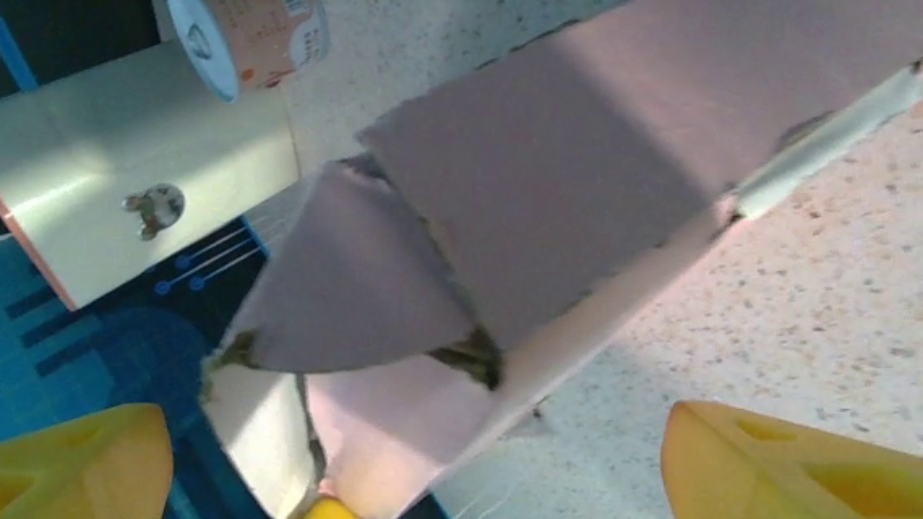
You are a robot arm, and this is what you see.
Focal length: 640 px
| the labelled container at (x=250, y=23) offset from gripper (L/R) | Left: 8.5 cm. |
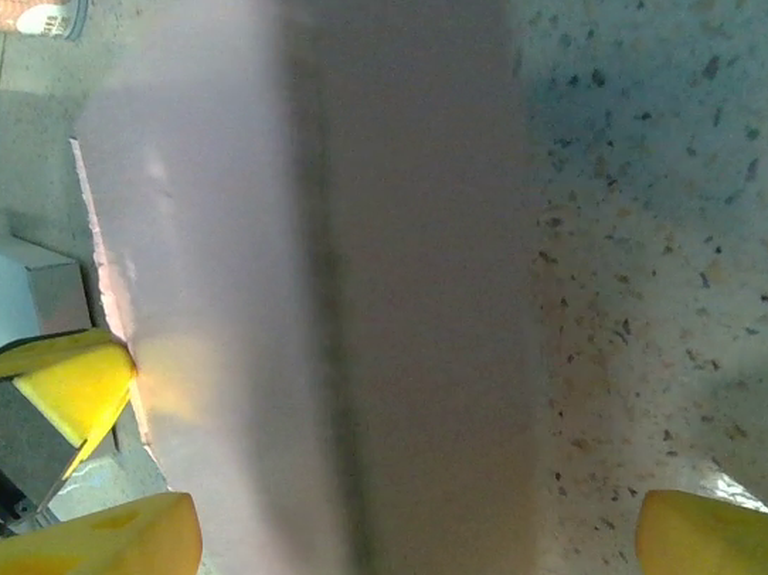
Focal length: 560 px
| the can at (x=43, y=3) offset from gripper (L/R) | Left: 16.5 cm. |
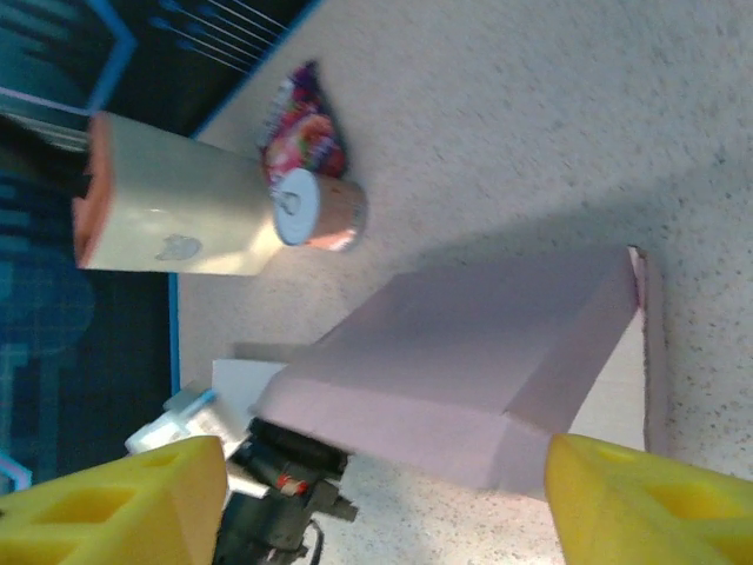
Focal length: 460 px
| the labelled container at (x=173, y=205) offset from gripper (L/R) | Left: 20.8 cm. |
